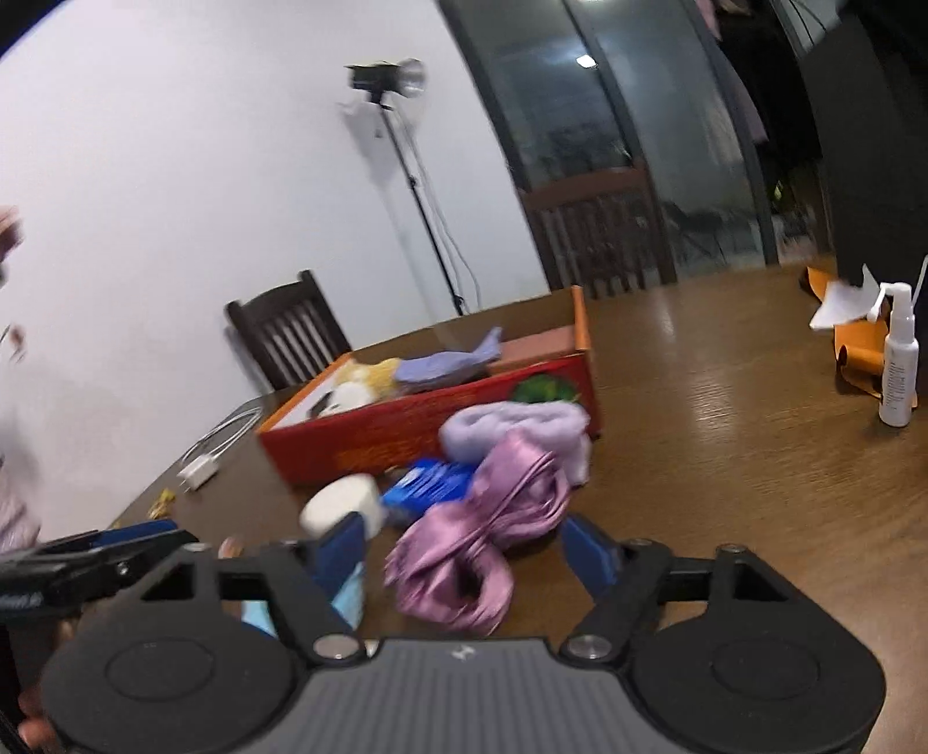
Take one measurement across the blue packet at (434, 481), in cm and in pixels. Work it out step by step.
Physical size ≈ 6.9 cm
Edge pixels: (383, 506), (470, 465)
Apparent size = √((470 − 383)² + (506 − 465)²) = 96 px
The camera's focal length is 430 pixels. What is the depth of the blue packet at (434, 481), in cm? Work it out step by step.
Distance = focal length × physical size / apparent size = 430 × 6.9 / 96 = 30.9 cm
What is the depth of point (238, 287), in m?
0.98
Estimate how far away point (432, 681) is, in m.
0.05
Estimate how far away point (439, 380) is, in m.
0.48
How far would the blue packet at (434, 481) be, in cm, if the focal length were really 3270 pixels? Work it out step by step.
Distance = focal length × physical size / apparent size = 3270 × 6.9 / 96 = 235.0 cm
